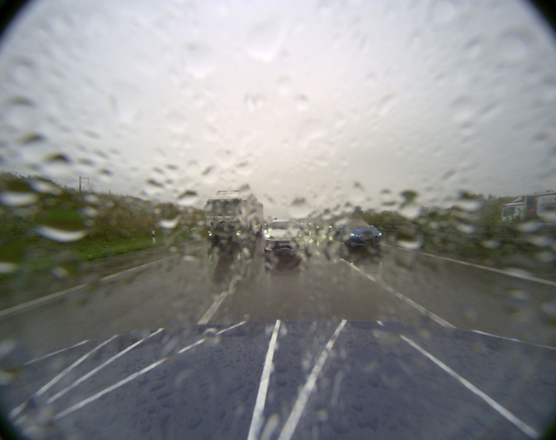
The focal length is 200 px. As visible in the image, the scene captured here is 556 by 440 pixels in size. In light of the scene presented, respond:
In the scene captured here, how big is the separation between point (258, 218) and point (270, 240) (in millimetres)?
13249

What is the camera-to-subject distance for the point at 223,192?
15.6m

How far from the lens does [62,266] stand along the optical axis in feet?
26.0

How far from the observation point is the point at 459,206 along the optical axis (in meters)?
41.7

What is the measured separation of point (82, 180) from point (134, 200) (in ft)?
65.8

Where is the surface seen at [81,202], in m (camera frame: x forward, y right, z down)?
(15.77, -15.92, -1.57)

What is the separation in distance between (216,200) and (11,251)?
31.6ft

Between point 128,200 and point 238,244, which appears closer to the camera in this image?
point 238,244

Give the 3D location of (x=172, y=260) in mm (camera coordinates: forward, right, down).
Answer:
(8997, -4907, 1749)

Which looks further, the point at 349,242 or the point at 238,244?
the point at 238,244

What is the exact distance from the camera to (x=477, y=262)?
6.84 m

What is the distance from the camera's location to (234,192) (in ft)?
51.0

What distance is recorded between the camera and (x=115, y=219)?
52.3ft

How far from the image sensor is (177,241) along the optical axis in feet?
53.7

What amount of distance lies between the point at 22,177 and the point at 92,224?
6.14 metres

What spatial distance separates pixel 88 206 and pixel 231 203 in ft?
40.8

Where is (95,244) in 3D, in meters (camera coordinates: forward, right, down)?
(12.82, -12.03, 1.43)

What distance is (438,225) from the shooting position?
354 inches

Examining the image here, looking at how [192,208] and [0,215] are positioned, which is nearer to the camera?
[0,215]

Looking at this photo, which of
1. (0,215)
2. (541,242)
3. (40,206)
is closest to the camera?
(541,242)

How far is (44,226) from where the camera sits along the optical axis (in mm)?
10609

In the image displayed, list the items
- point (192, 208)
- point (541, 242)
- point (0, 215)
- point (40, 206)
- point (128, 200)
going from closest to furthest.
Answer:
1. point (541, 242)
2. point (0, 215)
3. point (40, 206)
4. point (128, 200)
5. point (192, 208)

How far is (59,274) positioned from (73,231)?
5785 millimetres
